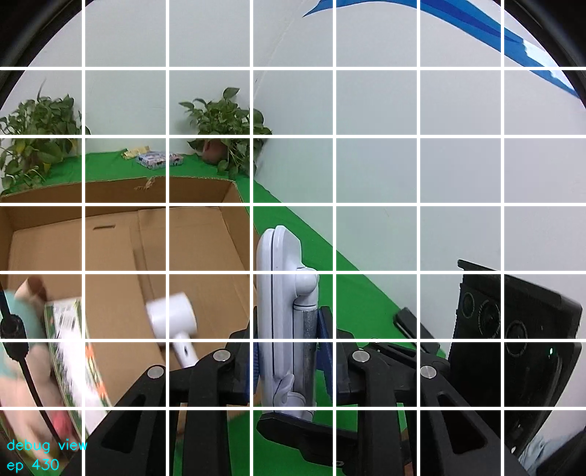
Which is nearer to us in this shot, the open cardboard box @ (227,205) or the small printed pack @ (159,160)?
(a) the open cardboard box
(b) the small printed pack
(a) the open cardboard box
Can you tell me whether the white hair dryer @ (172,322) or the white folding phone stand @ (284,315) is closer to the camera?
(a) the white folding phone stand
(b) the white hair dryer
(a) the white folding phone stand
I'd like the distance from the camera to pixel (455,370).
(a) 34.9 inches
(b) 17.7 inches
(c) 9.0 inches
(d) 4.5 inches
(d) 4.5 inches
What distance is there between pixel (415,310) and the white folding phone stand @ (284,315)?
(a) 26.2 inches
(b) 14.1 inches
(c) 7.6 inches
(a) 26.2 inches
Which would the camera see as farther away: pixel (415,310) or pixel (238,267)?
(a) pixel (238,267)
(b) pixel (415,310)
(b) pixel (415,310)
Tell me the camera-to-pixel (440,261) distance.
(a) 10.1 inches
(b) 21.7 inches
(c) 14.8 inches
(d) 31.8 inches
(b) 21.7 inches
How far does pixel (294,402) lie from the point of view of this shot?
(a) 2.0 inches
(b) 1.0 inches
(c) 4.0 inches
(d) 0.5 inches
(c) 4.0 inches
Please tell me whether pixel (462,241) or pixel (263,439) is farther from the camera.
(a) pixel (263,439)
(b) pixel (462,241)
(b) pixel (462,241)
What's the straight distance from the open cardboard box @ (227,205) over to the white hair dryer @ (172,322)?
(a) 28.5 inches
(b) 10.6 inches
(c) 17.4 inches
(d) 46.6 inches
(b) 10.6 inches
